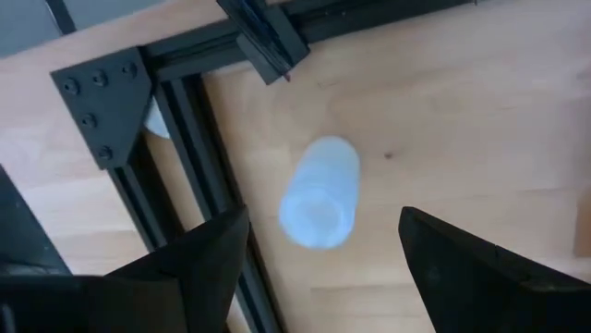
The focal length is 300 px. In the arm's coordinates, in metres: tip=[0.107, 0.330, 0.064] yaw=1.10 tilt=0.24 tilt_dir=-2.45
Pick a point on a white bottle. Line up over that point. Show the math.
White bottle: at (319, 192)
Going straight down, the gripper lands at: (329, 210)
Offset right in the image ≈ -0.004 m
Offset up in the image ≈ 0.007 m
Image right, in the arm's axes = (cos(yaw), sin(yaw)) = (cos(1.10), sin(1.10)) = (0.454, 0.891)
Image up, in the arm's axes = (-sin(yaw), cos(yaw)) = (-0.891, 0.454)
Move = offset right × image right + offset up × image up = -0.004 × (0.454, 0.891) + 0.007 × (-0.891, 0.454) = (-0.008, 0.000) m
Target = tip + move = (0.107, 0.330) + (-0.008, 0.000) = (0.099, 0.330) m
Distance to move = √((-0.008)² + 0.000²) = 0.008 m
Lined up before moving (within 0.02 m)? 0.008 < 0.02, so yes
